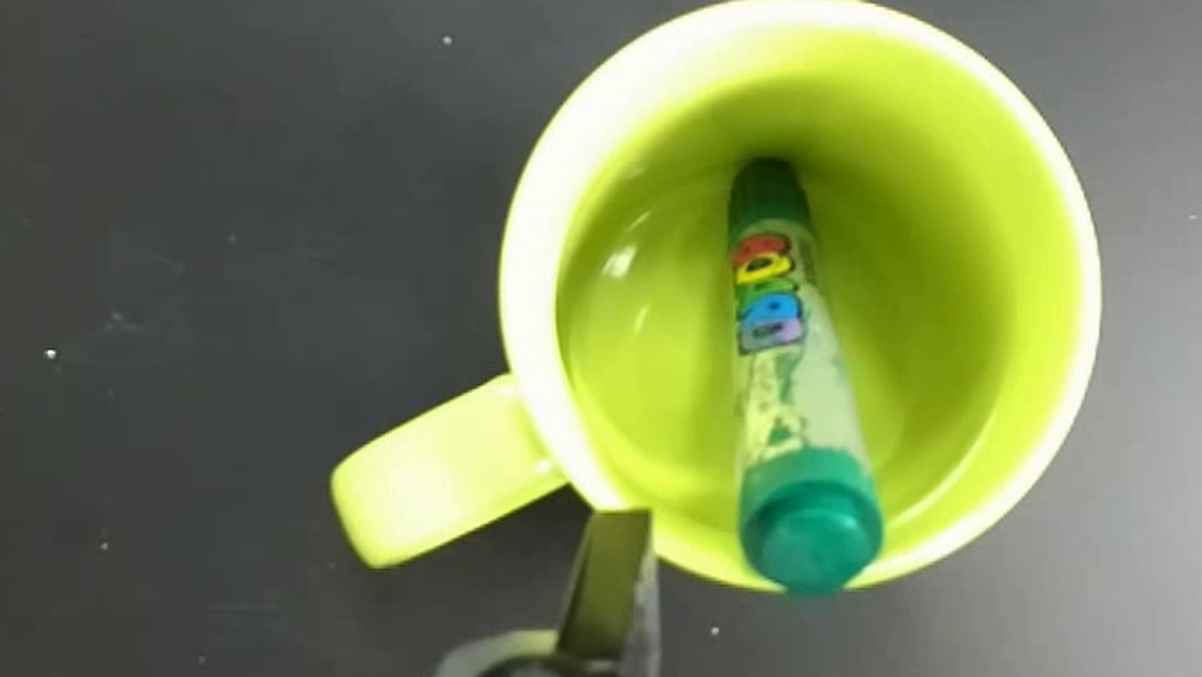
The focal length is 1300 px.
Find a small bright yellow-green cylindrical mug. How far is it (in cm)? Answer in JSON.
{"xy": [821, 80], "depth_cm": 20.6}
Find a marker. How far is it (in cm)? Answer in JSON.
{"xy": [805, 471], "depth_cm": 16.8}
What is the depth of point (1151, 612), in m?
0.289
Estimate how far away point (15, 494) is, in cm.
26.2
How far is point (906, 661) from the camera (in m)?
0.282
